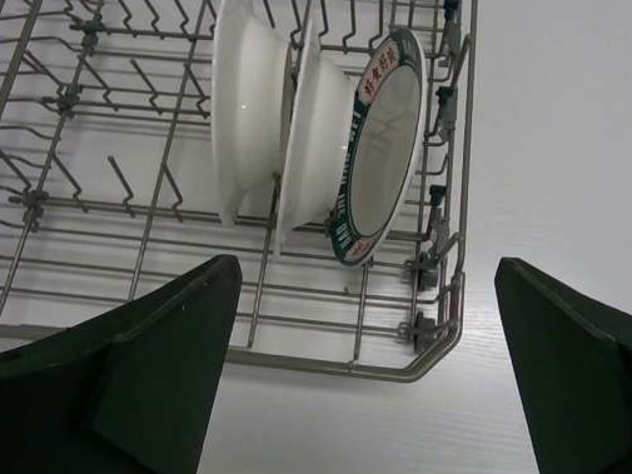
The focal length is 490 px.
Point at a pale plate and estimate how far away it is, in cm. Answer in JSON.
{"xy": [386, 136], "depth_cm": 38.2}
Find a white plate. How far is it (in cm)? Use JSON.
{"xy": [250, 105], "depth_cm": 30.8}
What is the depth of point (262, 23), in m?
0.322
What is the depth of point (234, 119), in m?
0.300
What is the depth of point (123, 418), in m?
0.080
